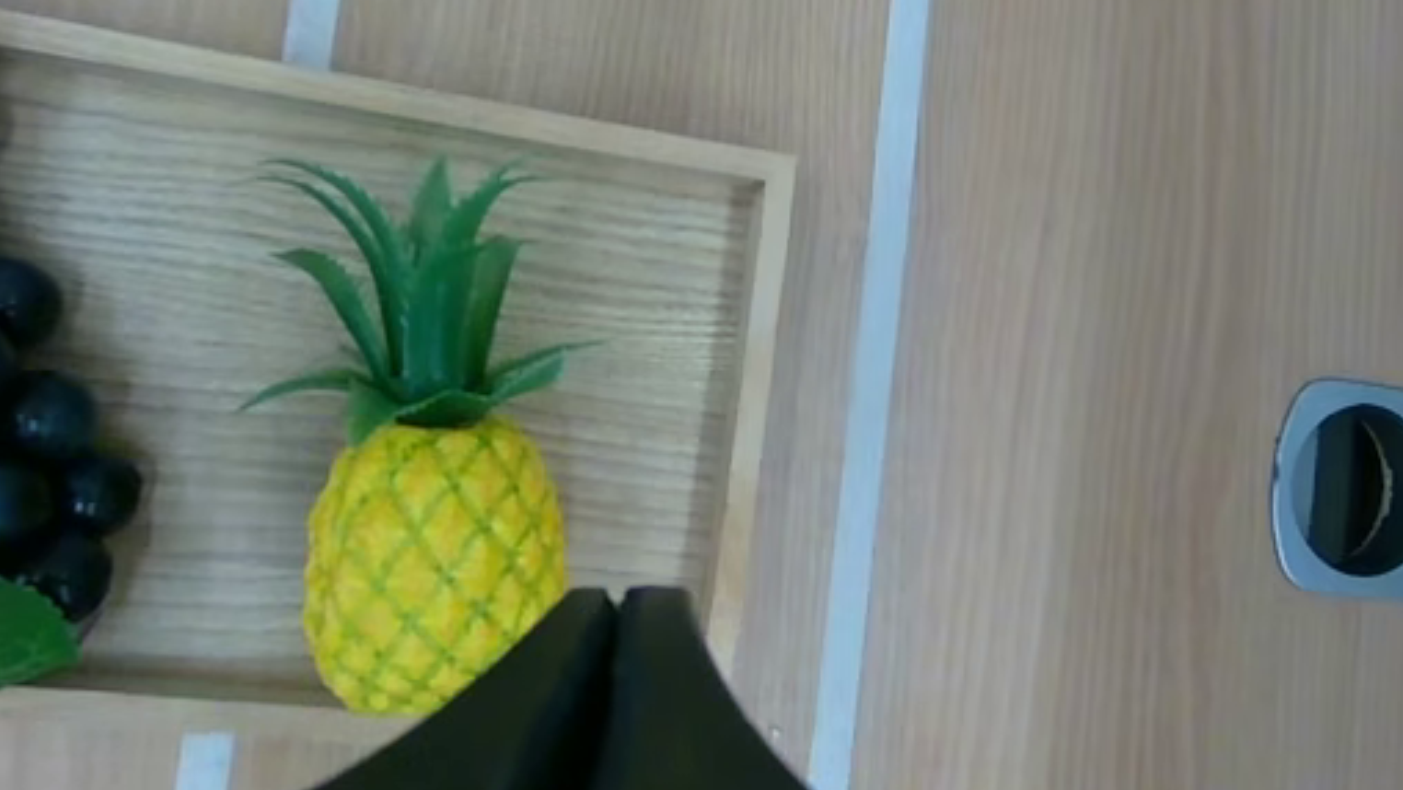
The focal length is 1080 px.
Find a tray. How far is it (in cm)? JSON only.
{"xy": [136, 139], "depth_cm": 26.3}
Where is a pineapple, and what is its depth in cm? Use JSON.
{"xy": [437, 567], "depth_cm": 22.0}
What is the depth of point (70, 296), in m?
0.258
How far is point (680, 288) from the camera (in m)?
0.291
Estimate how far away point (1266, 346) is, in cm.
33.8
